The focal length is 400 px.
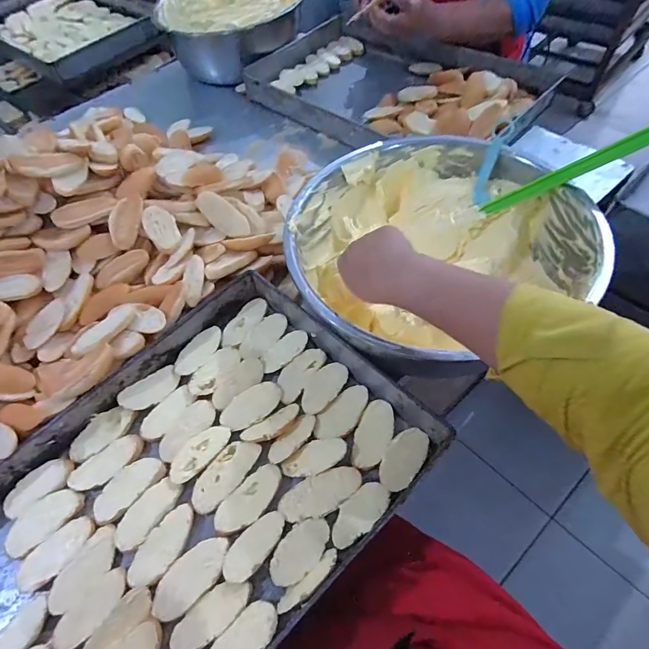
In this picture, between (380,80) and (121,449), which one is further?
(380,80)

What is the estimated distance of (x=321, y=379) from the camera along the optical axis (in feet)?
1.788

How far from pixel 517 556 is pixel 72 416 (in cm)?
108.9

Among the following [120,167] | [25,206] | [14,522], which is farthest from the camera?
[120,167]

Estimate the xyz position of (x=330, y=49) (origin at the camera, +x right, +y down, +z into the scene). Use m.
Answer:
(0.011, -0.717, 1.093)

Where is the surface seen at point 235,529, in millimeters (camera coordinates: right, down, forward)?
(-103, 236, 447)

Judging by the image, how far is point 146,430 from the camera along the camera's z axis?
1.698 ft

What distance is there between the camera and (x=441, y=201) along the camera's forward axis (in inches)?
24.77

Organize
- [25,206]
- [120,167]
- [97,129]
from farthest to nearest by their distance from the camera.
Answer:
[97,129]
[120,167]
[25,206]

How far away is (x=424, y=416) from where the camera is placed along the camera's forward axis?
0.483 metres

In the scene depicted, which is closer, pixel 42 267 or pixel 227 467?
pixel 227 467

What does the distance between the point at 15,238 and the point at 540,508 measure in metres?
1.250

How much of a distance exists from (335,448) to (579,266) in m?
0.377

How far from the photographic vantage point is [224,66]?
3.444 feet

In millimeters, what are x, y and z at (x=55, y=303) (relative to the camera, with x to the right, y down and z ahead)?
(-407, -30, 589)

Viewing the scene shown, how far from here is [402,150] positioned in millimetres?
644

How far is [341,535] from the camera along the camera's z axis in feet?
1.453

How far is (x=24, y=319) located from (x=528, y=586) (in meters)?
1.240

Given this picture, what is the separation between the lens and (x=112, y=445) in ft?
1.665

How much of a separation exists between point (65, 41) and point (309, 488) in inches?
60.67

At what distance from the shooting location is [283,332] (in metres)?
0.598

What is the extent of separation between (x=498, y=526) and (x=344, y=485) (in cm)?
81.9
